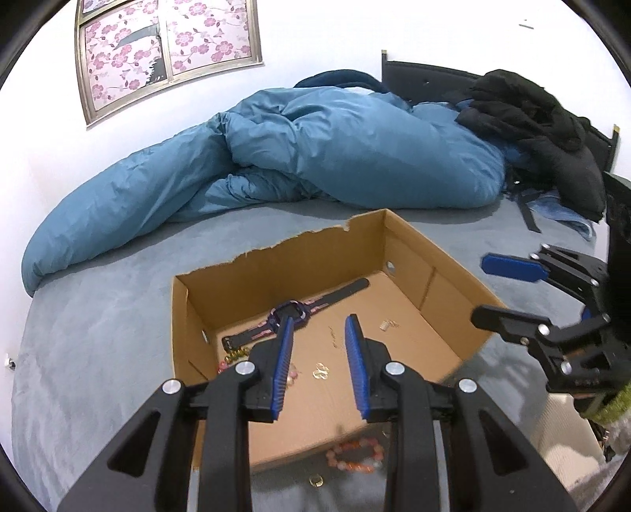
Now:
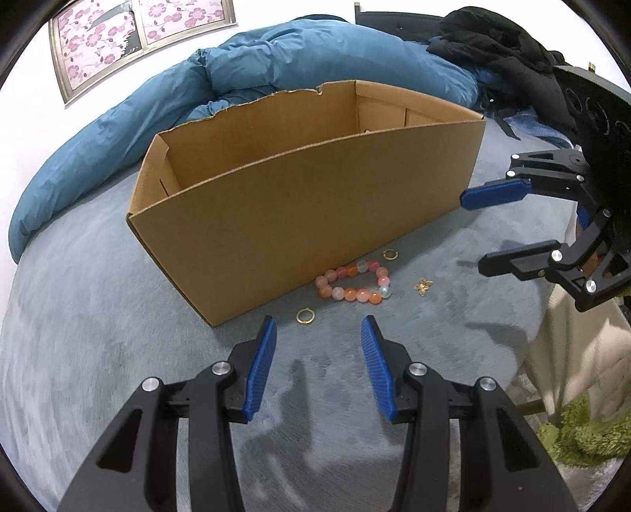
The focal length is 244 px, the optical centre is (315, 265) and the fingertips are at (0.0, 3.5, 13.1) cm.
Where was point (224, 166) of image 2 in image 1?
[246, 307]
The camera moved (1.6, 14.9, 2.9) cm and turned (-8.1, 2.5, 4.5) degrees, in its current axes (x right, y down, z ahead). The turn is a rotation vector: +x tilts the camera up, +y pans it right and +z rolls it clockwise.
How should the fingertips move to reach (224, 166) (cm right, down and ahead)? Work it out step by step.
Same point in image 1: (246, 307)
Lens distortion: too large to triangulate
Depth by eye ~ 28.8 cm
Right of the camera ~ -12.2 cm
Down from the camera ~ -13.2 cm
Offset = (right, down, depth) - fingertips = (-12.2, -13.2, 28.8) - (0.0, 3.5, 13.1) = (-12.2, -16.7, 15.7) cm
Is that point where the fingertips would close? no
